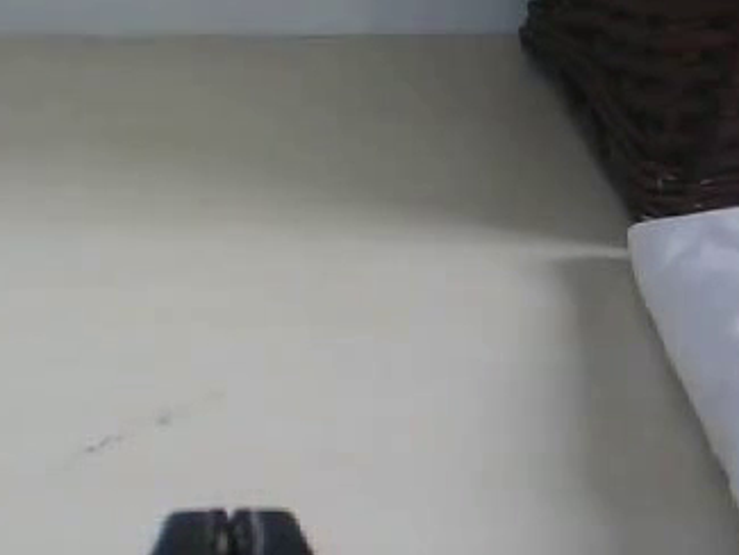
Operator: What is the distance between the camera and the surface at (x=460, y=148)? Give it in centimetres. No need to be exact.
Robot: Roughly 57cm
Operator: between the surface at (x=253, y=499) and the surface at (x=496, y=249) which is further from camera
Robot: The surface at (x=496, y=249)
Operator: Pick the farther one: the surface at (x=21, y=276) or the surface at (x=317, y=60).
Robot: The surface at (x=317, y=60)
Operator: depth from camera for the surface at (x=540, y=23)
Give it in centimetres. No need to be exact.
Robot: Roughly 65cm
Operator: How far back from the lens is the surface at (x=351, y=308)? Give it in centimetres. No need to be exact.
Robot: Roughly 45cm
